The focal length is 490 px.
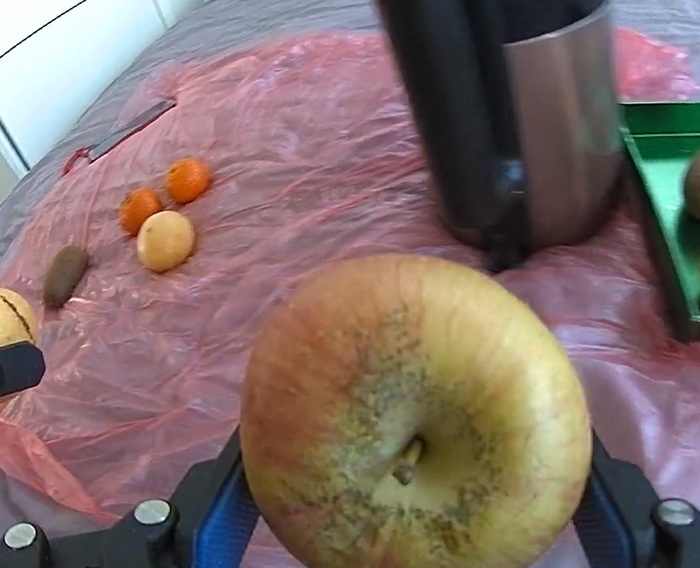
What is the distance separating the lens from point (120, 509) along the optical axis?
236 mm

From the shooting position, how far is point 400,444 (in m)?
0.075

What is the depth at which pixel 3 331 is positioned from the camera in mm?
165

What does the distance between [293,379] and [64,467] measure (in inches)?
11.39

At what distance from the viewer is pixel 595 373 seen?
21.0 centimetres

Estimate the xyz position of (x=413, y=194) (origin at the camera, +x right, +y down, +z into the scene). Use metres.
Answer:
(0.049, -0.070, 0.379)

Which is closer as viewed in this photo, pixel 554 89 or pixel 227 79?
pixel 554 89

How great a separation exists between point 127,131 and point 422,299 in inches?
29.17

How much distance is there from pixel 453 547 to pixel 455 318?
0.037 metres

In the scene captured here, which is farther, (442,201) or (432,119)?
(442,201)

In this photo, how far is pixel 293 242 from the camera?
14.15 inches

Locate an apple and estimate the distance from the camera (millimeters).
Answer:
(416, 428), 75 millimeters

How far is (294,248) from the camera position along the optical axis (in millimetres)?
354

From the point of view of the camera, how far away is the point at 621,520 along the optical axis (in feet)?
0.214

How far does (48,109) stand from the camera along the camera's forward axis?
1041 mm

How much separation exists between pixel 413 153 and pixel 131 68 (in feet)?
2.752

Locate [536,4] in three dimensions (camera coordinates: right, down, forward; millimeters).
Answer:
(79, -126, 182)

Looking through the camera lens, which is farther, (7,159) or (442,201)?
(7,159)
